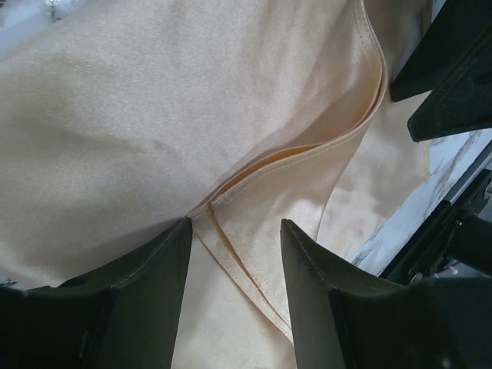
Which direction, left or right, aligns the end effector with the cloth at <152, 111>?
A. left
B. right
A

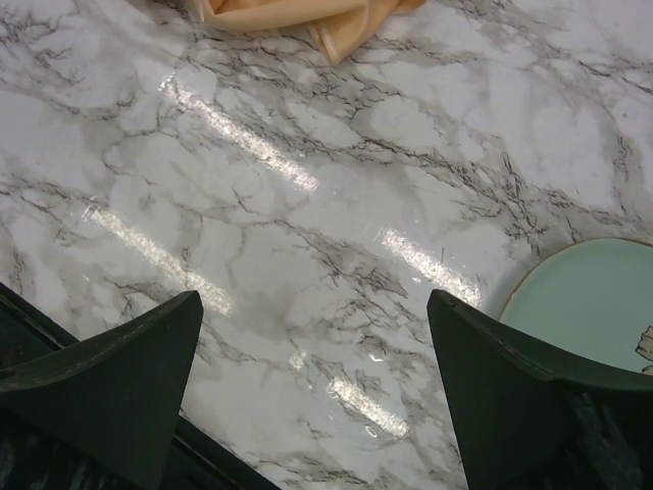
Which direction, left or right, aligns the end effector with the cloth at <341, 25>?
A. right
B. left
A

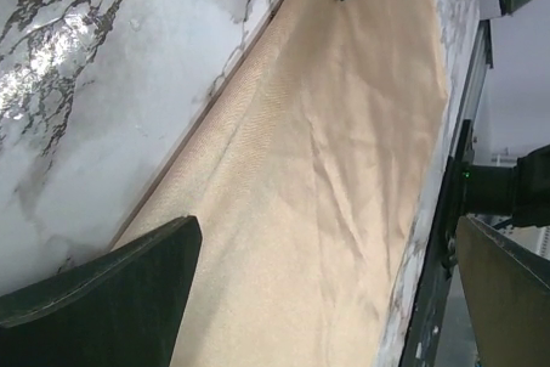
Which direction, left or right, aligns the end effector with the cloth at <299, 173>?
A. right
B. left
B

